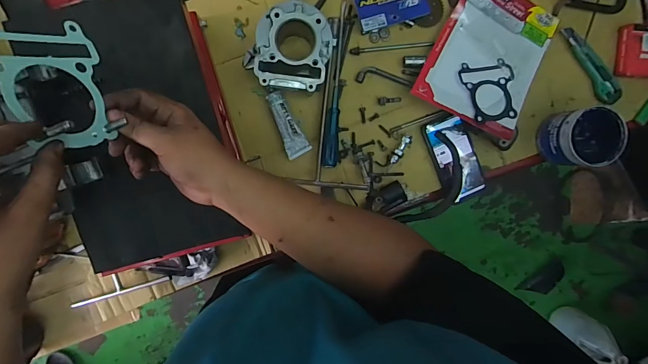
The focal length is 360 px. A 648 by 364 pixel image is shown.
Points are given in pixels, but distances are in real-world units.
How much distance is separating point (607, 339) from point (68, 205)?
1.737m

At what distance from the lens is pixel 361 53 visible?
0.657 meters

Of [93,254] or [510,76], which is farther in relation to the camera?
[510,76]

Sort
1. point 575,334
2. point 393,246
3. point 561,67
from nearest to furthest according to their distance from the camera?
point 393,246, point 561,67, point 575,334

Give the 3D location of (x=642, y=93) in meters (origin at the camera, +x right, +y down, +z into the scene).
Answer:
(0.604, -0.168, 0.692)

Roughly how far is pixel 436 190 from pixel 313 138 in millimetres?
255

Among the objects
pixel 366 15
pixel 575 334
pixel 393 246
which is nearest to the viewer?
pixel 393 246

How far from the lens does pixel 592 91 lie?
699mm

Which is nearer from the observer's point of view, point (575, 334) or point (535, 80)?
point (535, 80)

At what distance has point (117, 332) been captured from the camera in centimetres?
139.3

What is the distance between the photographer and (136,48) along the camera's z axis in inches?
18.94

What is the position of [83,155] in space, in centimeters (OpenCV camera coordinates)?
(-30.4, -3.4, 46.1)

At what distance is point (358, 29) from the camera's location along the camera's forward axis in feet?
2.134

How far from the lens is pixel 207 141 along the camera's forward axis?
1.200 feet

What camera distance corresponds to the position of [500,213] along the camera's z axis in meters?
1.443

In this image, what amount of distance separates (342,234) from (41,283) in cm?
62.2

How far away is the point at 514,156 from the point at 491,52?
208 millimetres

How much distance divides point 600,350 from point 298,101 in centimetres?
149.1

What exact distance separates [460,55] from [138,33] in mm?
520

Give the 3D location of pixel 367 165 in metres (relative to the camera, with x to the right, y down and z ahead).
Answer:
(0.081, -0.031, 0.683)

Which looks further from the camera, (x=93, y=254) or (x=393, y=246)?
(x=93, y=254)

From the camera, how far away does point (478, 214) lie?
144.5cm

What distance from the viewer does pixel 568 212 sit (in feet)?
4.896
